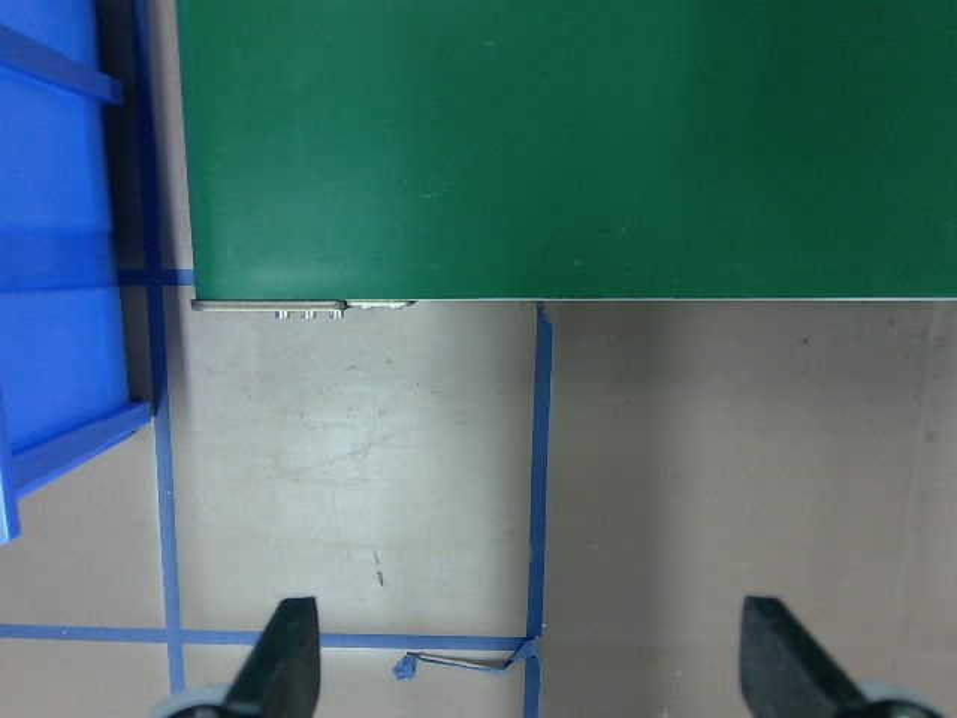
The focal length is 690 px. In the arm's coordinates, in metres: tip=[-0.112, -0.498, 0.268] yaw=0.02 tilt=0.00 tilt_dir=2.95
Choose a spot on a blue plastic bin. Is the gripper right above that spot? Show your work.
Blue plastic bin: pixel (68, 410)
Where the gripper would land: (507, 404)
Offset right in the picture ≈ -0.233 m
Offset up in the picture ≈ 0.015 m
Picture right, in the arm's axes = (cos(yaw), sin(yaw)) = (cos(0.02), sin(0.02)) = (1.000, 0.020)
Picture up, in the arm's axes = (-sin(yaw), cos(yaw)) = (-0.020, 1.000)
Move = offset right × picture right + offset up × picture up = -0.233 × (1.000, 0.020) + 0.015 × (-0.020, 1.000) = (-0.233, 0.010) m
Goal = tip + move = (-0.112, -0.498) + (-0.233, 0.010) = (-0.345, -0.488) m
Distance to move = √((-0.233)² + 0.010²) = 0.233 m
Lined up (within 0.02 m)? 0.233 ≥ 0.02, so no
